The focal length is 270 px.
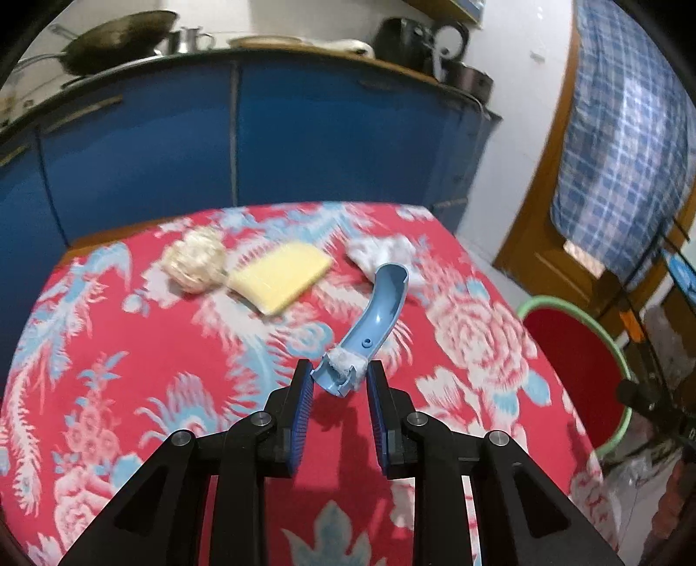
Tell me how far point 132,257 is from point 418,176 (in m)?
0.926

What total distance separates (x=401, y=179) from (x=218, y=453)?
93.0cm

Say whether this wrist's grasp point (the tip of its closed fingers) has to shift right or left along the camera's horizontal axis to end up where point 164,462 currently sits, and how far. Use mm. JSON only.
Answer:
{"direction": "left", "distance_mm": 47}

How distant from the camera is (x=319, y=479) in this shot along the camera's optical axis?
131 millimetres

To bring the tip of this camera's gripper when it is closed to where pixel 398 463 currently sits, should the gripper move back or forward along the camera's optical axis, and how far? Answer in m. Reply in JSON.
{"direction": "back", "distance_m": 0.068}

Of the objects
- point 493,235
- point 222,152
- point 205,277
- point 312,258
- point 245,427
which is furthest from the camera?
point 493,235

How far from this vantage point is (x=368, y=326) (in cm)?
13.4

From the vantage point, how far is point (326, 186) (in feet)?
2.171

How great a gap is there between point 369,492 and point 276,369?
0.337 ft

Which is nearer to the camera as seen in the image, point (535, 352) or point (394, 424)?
point (394, 424)

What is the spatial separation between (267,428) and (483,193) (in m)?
1.517

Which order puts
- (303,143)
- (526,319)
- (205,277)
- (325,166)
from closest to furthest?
(205,277) < (526,319) < (303,143) < (325,166)

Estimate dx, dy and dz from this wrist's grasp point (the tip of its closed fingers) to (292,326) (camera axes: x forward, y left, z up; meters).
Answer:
(0.077, 0.039, 0.013)

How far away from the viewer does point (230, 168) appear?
0.466 meters

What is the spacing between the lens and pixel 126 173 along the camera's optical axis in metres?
0.319

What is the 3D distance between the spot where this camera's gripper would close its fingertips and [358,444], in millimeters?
60

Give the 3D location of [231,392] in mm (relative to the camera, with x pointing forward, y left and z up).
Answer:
(161, 74, -63)

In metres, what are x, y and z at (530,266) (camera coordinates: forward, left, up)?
(1.172, -1.002, 0.168)

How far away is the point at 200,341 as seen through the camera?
0.184 meters

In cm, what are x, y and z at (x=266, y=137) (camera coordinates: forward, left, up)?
(47.0, 15.7, 33.1)

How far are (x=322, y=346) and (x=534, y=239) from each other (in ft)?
4.540

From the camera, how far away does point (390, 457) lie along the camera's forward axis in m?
0.064

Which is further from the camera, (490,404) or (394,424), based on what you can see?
(490,404)

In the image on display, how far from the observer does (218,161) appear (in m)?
0.437

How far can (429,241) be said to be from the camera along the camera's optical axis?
0.325 metres

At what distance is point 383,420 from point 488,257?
1551 millimetres

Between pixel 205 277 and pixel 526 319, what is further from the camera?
pixel 526 319
